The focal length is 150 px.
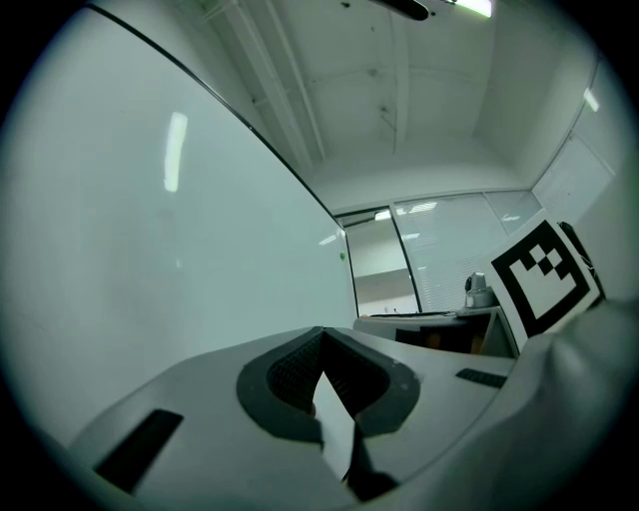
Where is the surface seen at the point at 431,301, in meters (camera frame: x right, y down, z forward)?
(0.905, 0.387, 1.038)

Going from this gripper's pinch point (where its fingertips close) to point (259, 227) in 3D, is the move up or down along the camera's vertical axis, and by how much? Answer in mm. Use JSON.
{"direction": "up", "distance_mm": 99}

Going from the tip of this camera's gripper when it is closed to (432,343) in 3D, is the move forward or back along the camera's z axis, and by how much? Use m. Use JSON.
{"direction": "back", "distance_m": 0.025}

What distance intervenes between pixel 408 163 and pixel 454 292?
5.337 ft

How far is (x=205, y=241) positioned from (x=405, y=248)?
1414 millimetres

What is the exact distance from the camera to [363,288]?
3.139m

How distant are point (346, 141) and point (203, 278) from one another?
8.042 ft

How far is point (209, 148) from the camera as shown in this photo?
0.168m

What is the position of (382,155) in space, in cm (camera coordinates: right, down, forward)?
(84.3, -135.3, 174.7)

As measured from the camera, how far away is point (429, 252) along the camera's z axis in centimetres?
117.5

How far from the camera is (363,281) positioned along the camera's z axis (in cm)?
318.0

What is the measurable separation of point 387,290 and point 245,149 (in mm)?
3293

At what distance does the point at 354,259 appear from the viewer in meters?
3.219

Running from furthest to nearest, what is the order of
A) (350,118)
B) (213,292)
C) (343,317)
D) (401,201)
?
1. (350,118)
2. (401,201)
3. (343,317)
4. (213,292)

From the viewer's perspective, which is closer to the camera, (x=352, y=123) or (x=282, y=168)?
(x=282, y=168)

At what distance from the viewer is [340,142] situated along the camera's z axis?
187.6 centimetres

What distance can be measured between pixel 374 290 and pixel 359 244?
1080 millimetres

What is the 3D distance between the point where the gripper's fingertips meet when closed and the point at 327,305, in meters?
0.274

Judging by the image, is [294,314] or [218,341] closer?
[218,341]

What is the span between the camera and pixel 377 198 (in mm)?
1513

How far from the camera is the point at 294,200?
359 millimetres

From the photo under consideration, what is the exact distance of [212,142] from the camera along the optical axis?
173 millimetres

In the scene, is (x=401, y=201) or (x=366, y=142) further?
(x=366, y=142)

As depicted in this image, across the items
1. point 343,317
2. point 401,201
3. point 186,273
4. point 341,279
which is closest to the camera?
point 186,273

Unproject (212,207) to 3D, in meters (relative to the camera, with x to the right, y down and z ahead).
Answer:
(-0.140, -0.062, 0.166)

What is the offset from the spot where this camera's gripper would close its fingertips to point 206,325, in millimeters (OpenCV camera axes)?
(-128, 21, 17)

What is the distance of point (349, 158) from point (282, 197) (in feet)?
6.562
